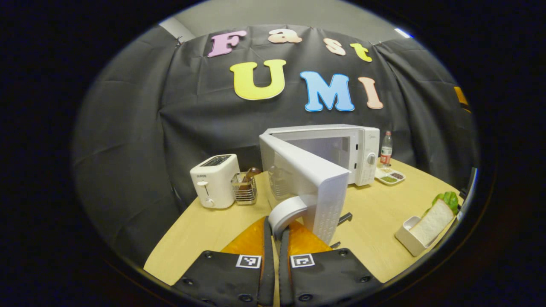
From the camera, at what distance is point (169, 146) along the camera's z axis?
0.685 meters

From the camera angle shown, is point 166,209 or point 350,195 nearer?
point 350,195

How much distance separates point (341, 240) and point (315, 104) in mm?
786

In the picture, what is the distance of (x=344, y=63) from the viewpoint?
678 mm

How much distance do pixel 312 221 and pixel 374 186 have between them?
1.766 feet

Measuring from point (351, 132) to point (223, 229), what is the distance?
21.77 inches

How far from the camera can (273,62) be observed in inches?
26.13

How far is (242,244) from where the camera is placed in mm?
82

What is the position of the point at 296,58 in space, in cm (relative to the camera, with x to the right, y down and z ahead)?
(14.9, -72.8, 66.5)

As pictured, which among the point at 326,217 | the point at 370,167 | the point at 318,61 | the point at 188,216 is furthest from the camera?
the point at 318,61

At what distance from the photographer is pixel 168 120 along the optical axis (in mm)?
642

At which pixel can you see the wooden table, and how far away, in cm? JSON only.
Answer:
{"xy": [204, 230], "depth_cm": 32.3}

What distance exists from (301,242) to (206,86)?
896mm

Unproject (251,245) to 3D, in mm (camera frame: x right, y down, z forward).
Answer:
(-17, 77, 82)

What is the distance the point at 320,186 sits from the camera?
92 mm

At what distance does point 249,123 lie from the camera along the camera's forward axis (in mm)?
732

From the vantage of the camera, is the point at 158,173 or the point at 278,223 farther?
the point at 158,173

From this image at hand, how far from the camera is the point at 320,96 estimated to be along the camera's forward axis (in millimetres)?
741
